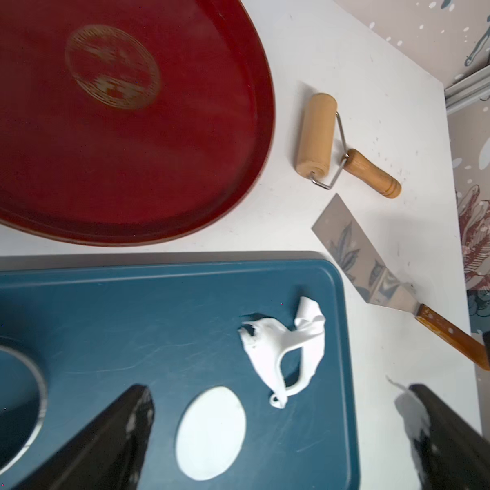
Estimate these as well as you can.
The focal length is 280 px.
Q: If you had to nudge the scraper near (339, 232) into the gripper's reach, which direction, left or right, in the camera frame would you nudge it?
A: Left
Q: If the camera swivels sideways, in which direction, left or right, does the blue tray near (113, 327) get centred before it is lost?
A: Left
